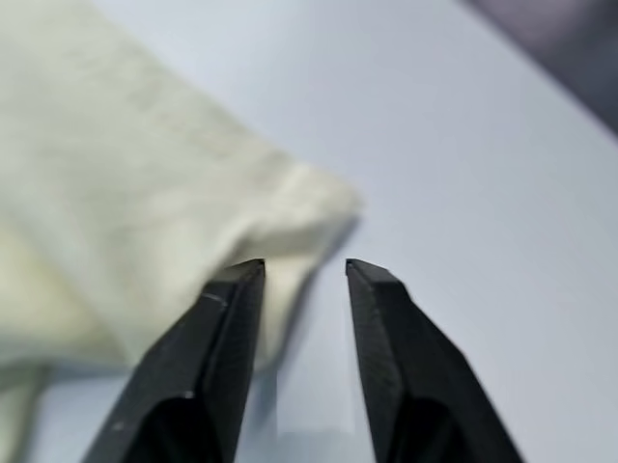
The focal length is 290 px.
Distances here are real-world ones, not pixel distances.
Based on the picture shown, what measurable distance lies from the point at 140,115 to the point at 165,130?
0.043 feet

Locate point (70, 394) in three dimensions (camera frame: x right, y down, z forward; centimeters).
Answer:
(-6.8, 4.2, 8.3)

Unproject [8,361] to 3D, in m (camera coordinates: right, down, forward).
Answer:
(-0.082, 0.031, 0.078)

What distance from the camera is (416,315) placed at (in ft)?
0.224

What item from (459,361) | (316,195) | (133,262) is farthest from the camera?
(316,195)

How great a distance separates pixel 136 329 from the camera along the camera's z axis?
0.080 m

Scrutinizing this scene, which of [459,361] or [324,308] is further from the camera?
[324,308]

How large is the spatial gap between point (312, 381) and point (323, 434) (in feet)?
0.059

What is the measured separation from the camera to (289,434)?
0.329 feet

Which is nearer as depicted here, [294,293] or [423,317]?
[423,317]

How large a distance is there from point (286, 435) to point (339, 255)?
0.069 metres

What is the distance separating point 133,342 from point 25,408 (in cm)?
3.5

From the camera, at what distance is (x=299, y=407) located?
0.103 metres

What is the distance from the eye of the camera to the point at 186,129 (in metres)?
0.122

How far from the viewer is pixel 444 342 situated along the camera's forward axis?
0.064 meters

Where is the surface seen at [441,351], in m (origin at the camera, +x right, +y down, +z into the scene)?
(0.028, 0.022, 0.062)

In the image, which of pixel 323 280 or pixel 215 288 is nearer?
pixel 215 288

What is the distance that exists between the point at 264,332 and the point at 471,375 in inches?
2.61

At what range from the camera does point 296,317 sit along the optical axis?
111mm

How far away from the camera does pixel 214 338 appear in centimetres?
6.1

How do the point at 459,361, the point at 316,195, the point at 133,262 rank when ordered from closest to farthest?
the point at 459,361, the point at 133,262, the point at 316,195

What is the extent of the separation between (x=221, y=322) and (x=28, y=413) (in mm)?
67

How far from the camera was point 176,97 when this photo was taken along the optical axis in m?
0.133
